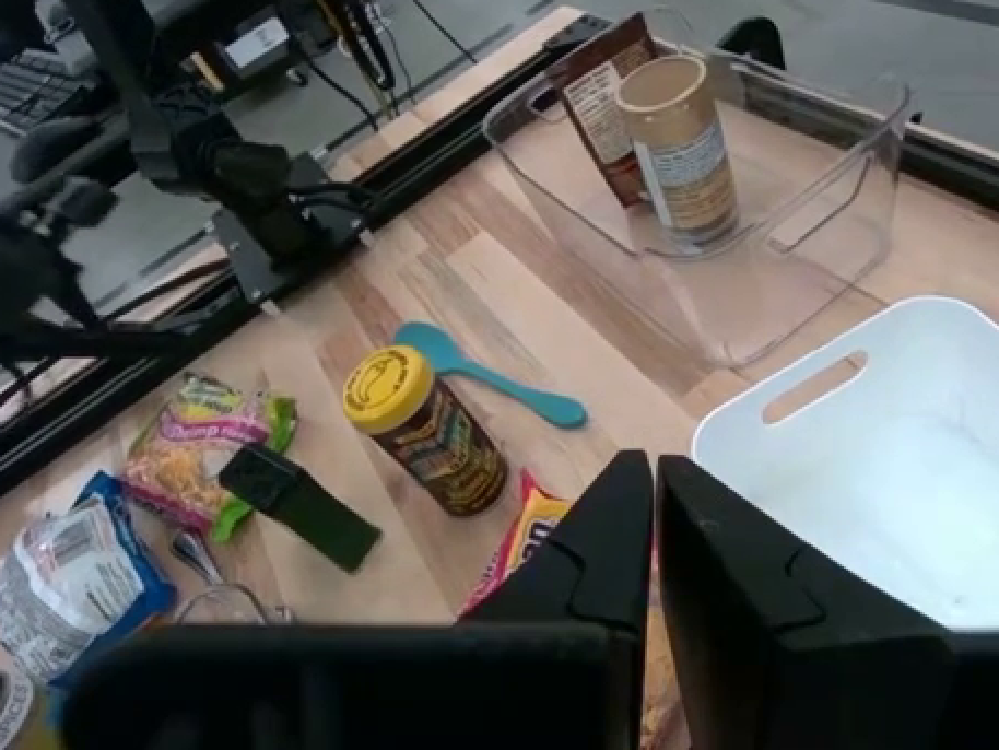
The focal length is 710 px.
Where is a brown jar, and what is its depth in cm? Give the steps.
Pixel: (680, 149)
Edge pixels: (638, 160), (725, 139)
Size in pixels = sqrt((725 - 638)**2 + (160 - 139)**2) = 89 px
Real size ~ 5.7 cm
Depth = focal length * real size / size in pixels = 710 * 5.7 / 89 = 45.5 cm
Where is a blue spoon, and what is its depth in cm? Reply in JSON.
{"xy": [490, 375], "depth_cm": 49.7}
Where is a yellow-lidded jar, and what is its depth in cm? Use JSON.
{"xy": [420, 427], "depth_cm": 36.7}
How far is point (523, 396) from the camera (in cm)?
47.4
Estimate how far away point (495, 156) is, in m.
0.685
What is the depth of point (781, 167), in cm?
53.3
